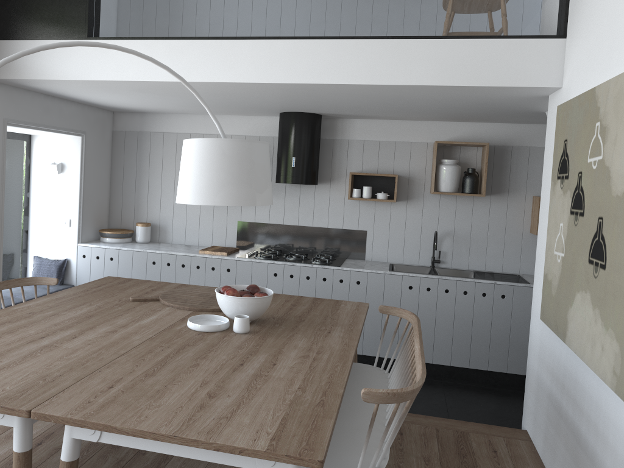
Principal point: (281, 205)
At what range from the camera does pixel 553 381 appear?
2.97 m

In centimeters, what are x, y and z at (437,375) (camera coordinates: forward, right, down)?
(470, 138, 148)

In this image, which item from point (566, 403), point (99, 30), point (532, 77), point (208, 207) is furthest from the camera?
point (208, 207)

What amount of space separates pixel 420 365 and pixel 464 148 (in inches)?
134

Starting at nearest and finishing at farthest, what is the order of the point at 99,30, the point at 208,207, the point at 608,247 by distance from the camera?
the point at 608,247, the point at 99,30, the point at 208,207

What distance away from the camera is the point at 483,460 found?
304cm

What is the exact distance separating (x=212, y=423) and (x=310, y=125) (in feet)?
12.2

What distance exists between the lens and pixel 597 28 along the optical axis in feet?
8.68

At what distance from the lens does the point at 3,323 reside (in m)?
2.61

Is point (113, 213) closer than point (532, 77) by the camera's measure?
No

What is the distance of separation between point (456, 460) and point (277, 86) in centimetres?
255

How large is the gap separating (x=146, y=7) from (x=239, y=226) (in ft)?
8.19

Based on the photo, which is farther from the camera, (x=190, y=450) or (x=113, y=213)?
(x=113, y=213)

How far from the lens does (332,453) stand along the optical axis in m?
2.12

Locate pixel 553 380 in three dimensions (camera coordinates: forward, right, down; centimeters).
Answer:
(296, 150, 96)

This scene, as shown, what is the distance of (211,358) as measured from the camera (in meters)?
2.28

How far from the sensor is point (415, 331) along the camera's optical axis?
8.92 ft

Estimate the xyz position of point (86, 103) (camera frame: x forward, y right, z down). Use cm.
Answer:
(533, -193, -100)

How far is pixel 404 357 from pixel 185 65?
237cm

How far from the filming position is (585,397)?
2.46 m

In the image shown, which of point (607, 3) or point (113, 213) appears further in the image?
point (113, 213)

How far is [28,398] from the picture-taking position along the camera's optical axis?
1786mm

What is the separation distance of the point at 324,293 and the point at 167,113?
2558 millimetres
